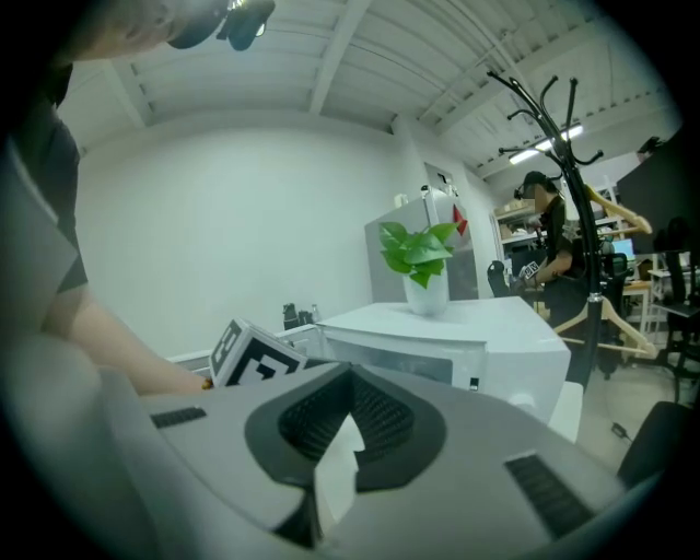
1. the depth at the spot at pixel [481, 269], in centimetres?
152.7 cm
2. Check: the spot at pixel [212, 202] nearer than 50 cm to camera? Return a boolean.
false
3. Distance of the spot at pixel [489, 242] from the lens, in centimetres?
208.2 cm
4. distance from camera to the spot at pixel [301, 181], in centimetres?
106.2 cm
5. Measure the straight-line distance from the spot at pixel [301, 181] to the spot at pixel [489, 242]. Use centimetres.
270.1 cm
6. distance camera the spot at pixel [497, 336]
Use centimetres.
16.2 cm
